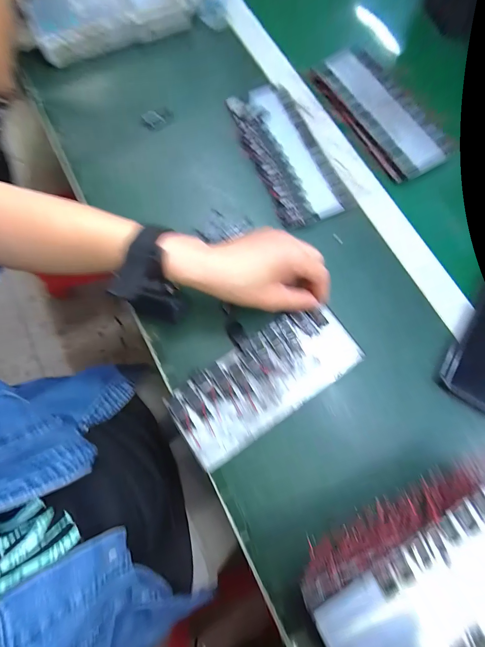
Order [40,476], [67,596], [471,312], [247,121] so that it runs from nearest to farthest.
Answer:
[67,596] < [40,476] < [471,312] < [247,121]

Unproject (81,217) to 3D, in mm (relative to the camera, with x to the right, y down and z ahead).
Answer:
(-143, -94, 262)

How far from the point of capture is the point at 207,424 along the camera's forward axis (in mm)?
296

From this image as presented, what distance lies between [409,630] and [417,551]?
50 millimetres

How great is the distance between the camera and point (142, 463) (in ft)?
1.260

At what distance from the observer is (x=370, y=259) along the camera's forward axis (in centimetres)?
35.2

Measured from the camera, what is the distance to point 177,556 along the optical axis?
0.350 m

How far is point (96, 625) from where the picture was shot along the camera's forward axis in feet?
0.650

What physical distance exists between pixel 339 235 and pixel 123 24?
415mm

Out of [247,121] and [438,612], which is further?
[247,121]

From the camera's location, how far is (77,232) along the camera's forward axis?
257 mm

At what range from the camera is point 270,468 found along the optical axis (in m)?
0.300

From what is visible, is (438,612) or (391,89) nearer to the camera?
(438,612)

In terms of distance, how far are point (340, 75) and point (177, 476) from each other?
0.577 meters

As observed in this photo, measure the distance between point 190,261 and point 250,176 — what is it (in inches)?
7.17

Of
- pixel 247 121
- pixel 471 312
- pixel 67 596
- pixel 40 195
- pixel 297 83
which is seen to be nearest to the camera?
pixel 67 596

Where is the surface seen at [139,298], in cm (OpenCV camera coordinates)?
(-10.3, -2.5, 29.4)

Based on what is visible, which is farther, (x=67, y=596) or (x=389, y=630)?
(x=389, y=630)

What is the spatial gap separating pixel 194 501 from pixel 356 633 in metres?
0.229

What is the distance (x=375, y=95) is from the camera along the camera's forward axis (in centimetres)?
38.7

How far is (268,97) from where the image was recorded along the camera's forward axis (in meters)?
0.395

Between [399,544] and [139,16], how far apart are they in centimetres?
67.9

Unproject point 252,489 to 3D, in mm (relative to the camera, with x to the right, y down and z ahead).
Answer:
(10, 163, 291)
